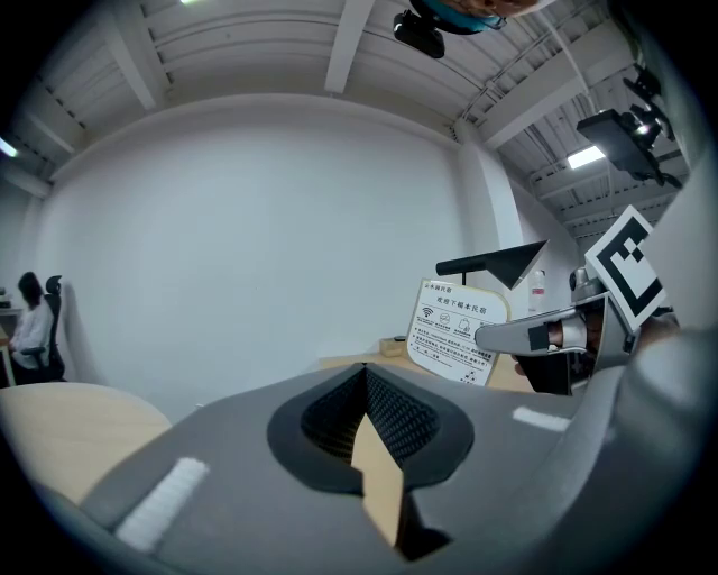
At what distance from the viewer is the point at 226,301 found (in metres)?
0.765

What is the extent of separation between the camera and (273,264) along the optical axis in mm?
851

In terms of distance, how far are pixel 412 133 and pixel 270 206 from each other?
1.396 m

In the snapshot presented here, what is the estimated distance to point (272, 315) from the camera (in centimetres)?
83.4

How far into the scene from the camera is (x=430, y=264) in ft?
3.750

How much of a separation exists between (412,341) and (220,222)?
1.094 m

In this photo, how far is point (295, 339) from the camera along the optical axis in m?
0.862

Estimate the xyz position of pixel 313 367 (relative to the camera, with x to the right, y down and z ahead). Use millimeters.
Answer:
(-252, 472, 875)

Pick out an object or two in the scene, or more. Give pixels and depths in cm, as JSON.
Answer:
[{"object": "card stand", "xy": [456, 331], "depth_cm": 18.6}]

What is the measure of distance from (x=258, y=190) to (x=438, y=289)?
1084mm

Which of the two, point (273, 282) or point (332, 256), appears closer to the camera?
point (273, 282)

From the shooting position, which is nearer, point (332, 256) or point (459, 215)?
point (332, 256)

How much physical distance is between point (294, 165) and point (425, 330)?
3.826 ft

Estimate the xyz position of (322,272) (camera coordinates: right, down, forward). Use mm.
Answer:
(-200, -63, 926)

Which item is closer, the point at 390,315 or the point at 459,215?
the point at 390,315

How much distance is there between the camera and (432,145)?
1259mm

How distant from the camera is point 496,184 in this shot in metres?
1.166

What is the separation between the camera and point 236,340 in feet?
2.518
